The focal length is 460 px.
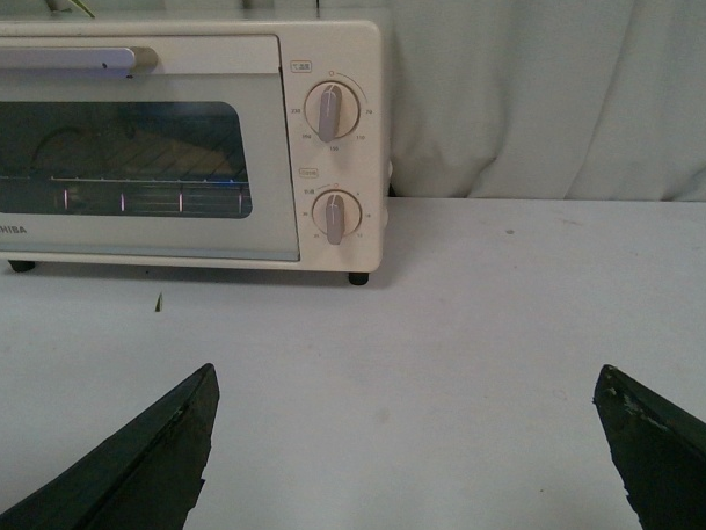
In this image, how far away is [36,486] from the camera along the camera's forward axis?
9.48 inches

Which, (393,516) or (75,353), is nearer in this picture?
(393,516)

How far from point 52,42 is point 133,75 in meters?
0.05

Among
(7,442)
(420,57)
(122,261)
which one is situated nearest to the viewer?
(7,442)

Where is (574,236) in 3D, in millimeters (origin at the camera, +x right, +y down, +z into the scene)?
(224, -29, 463)

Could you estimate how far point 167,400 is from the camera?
84mm

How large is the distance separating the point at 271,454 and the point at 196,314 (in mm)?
148

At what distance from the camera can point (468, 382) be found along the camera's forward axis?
0.30 m

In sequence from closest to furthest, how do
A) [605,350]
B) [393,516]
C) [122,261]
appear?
[393,516], [605,350], [122,261]

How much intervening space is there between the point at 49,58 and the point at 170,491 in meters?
0.31

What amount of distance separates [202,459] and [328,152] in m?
0.25

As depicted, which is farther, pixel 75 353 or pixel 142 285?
pixel 142 285

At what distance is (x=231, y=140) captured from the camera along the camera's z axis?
0.32m

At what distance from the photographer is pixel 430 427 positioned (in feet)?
0.88

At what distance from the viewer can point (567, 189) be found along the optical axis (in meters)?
0.53

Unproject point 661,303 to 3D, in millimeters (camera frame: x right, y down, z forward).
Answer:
(251, 31, 369)

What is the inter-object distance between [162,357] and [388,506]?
18.6 cm

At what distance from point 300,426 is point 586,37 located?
16.87 inches

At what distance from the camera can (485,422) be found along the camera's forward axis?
10.67 inches

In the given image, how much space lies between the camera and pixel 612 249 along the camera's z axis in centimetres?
43.8

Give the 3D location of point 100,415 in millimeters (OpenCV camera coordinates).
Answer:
(-154, 92, 279)

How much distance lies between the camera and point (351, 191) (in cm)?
32.4

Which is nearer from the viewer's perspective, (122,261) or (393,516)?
(393,516)
